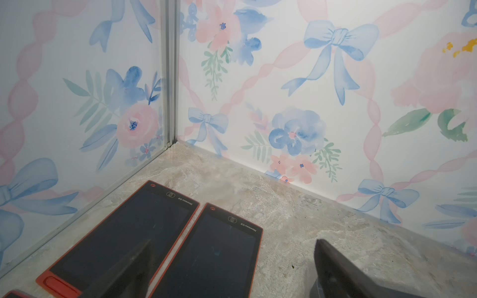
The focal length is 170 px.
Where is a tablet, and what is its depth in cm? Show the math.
Position in the image: (219, 252)
Edges: (179, 250), (251, 283)
Apparent size = √((251 − 179)² + (283 − 250)²) = 79 px
Real size ≈ 14.1 cm
Depth = focal length × real size ÷ apparent size = 170 × 14.1 ÷ 79 = 30.3 cm
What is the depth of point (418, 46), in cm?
33.7
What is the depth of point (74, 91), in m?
0.297
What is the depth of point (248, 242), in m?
0.348
